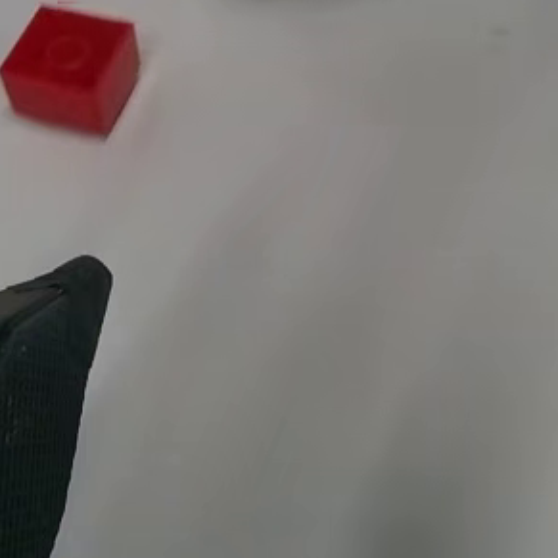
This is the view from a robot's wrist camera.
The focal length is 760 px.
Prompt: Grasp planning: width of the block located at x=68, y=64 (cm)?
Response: Probably around 4 cm.

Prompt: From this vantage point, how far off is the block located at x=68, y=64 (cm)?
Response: Its depth is about 23 cm.

